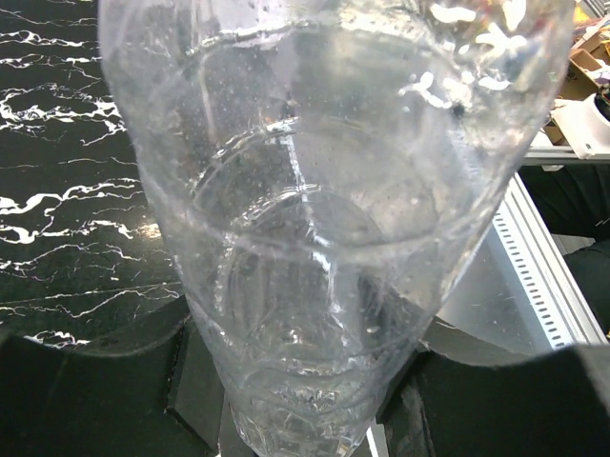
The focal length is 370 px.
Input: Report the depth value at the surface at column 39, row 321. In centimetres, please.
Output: 38.4
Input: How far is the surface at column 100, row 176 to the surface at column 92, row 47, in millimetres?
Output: 239
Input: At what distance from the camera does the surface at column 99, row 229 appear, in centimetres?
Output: 44.4
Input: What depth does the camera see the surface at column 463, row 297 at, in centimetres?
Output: 56.8
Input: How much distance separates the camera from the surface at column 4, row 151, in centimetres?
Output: 45.1
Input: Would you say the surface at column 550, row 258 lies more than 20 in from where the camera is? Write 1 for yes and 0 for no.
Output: 1
